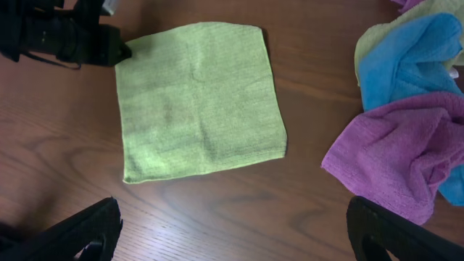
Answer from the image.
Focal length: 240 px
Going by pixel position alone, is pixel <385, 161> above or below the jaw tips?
above
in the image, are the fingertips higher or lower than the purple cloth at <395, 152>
lower
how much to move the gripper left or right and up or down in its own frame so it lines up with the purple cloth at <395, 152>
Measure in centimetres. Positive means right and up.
(22.8, -9.2)
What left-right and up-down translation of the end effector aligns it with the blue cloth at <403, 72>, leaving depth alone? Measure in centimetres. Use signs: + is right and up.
(25.7, 0.4)
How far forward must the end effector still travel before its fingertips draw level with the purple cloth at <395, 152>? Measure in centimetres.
21.0
